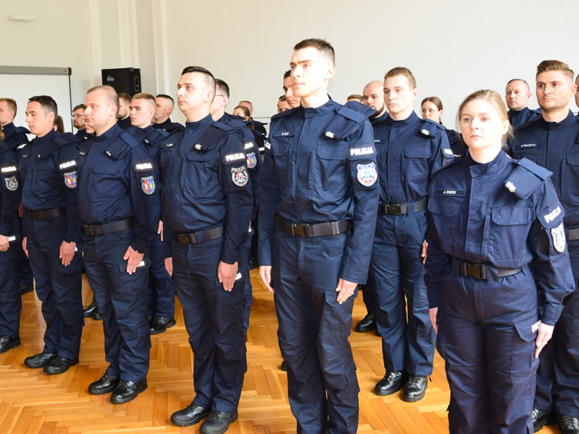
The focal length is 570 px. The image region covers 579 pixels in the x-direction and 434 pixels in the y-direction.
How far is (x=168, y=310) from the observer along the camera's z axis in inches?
167

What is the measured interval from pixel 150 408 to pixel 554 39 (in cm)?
532

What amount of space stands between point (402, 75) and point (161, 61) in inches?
274

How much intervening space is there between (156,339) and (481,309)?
2.64m

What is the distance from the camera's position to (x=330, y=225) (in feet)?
7.34

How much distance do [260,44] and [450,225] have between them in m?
6.85

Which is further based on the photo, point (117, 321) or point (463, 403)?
point (117, 321)

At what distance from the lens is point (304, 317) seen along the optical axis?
2.37 m

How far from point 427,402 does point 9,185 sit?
290cm

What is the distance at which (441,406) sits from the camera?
9.33ft

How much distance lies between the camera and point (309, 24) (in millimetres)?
7692

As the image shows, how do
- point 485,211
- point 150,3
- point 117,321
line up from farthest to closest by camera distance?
1. point 150,3
2. point 117,321
3. point 485,211

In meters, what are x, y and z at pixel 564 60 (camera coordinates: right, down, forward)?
(2.81, -1.60, 5.77)

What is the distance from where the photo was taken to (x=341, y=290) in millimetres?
2229

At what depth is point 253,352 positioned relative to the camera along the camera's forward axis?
3657 millimetres

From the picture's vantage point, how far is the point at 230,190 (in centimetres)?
257

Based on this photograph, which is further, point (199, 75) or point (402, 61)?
point (402, 61)

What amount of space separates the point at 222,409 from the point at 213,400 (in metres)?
0.07

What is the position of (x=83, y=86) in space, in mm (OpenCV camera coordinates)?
(-3444, -2192, 9511)

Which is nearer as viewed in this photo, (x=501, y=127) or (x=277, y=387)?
(x=501, y=127)

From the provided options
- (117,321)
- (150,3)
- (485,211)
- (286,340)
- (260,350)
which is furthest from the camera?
(150,3)

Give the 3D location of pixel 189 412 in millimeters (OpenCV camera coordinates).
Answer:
(-491, 957, 2768)

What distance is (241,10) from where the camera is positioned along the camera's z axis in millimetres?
8363
